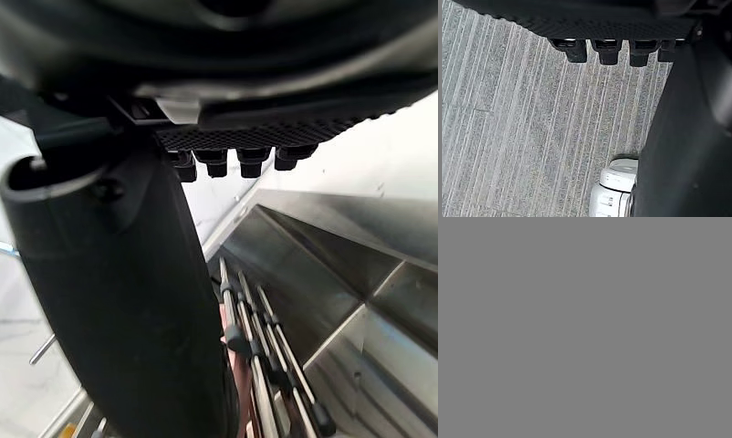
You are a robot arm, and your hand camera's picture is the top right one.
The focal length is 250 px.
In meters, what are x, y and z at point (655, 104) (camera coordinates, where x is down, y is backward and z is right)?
(-0.010, -0.607, 0.168)

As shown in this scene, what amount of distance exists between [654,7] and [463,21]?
79.3 cm

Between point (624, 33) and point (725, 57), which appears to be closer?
point (725, 57)

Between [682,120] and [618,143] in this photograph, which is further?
[618,143]

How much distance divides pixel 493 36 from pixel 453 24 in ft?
0.398

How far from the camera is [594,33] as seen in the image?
7.8 centimetres

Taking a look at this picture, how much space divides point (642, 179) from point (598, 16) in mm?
50

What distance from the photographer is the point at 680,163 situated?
5.9 cm

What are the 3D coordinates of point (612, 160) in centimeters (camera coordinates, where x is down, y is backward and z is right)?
(12.7, -61.5, 6.4)

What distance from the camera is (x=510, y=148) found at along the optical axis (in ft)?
2.202

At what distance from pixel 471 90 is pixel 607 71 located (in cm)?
36.1

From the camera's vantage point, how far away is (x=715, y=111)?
4.9cm

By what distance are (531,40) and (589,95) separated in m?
0.217

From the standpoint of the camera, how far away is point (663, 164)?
6.5 cm

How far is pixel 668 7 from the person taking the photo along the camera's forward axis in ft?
0.171

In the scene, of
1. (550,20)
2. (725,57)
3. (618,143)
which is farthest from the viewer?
(618,143)

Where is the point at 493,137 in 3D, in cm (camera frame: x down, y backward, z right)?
(7.2, -68.2, -23.4)

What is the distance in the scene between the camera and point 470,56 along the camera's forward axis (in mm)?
718

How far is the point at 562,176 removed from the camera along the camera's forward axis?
0.639m

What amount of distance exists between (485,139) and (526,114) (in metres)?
0.121

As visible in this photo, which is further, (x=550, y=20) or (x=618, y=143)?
(x=618, y=143)

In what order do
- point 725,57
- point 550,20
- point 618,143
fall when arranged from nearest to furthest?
point 725,57 → point 550,20 → point 618,143

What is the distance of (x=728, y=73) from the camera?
47mm
